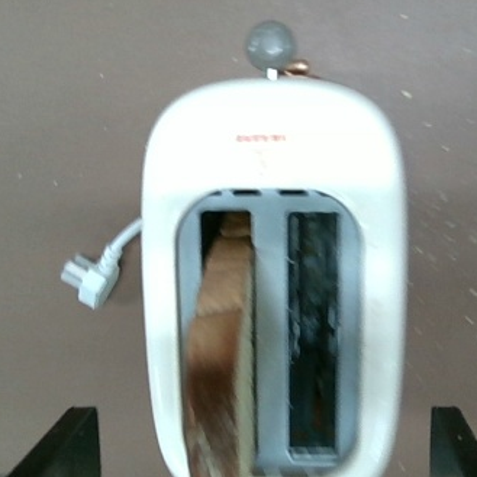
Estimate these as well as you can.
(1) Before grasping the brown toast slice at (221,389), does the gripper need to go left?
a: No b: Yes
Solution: b
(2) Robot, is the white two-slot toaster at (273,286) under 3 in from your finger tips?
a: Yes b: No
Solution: b
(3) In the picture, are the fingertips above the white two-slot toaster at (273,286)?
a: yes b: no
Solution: b
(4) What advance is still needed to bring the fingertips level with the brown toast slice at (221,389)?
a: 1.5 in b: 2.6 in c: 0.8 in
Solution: a
